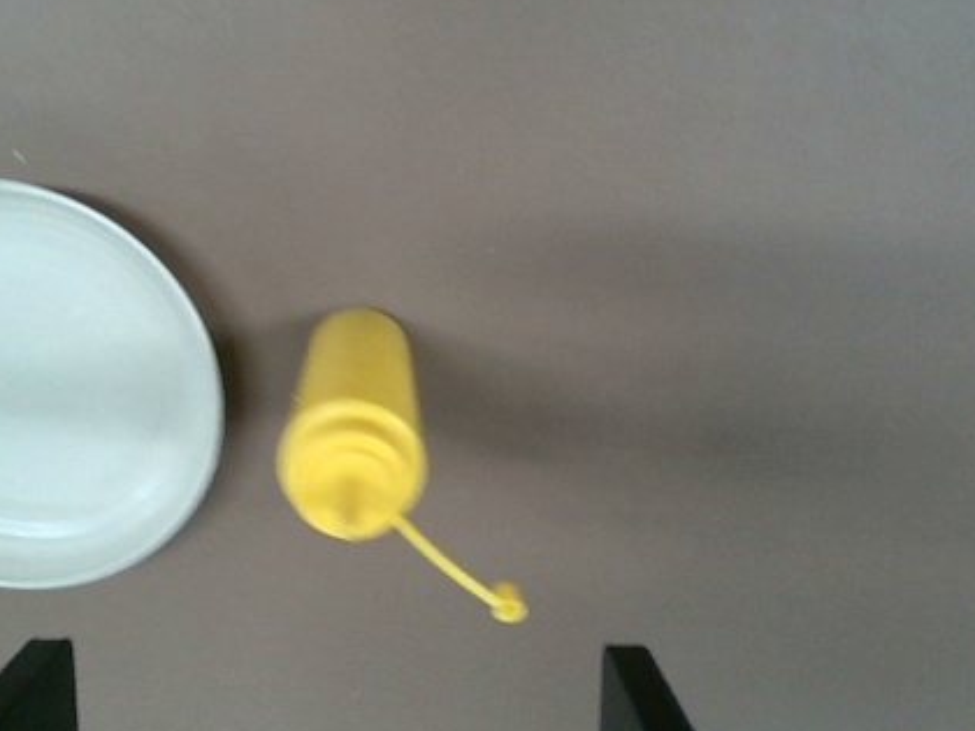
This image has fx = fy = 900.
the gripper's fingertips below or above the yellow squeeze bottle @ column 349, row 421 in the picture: below
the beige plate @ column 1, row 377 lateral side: left
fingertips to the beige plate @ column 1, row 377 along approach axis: 267 millimeters
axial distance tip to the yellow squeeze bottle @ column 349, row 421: 137 millimeters
